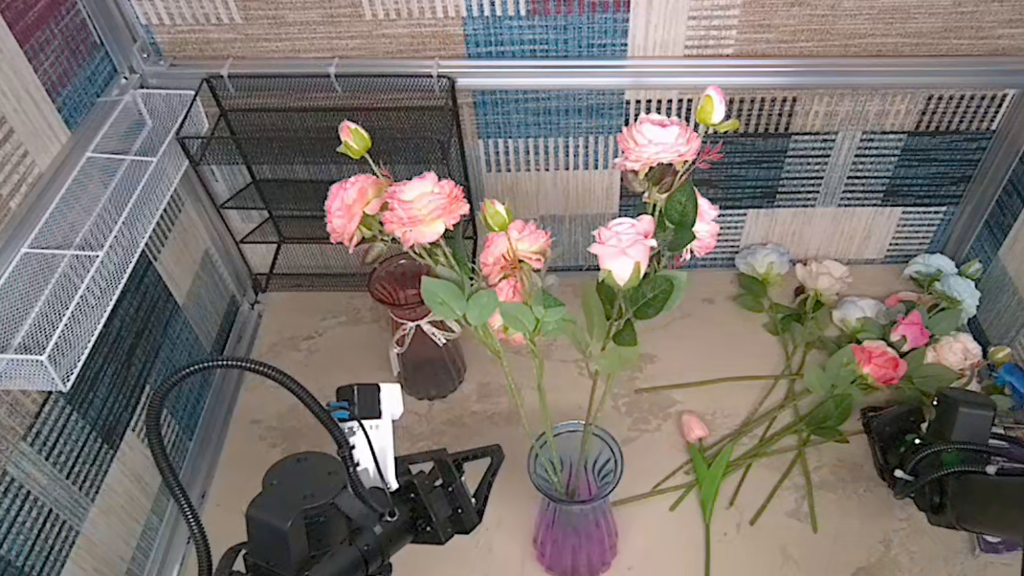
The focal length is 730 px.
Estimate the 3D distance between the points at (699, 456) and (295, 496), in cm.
61.3
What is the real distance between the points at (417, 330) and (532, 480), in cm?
31.0
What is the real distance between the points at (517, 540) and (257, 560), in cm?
45.5
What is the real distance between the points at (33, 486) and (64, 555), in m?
0.10
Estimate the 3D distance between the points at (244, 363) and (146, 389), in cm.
54.9
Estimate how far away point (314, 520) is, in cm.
49.6
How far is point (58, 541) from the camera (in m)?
0.80
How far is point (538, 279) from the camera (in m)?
0.71
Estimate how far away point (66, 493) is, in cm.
80.8
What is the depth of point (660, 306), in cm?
65.3
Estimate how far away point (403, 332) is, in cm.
95.6
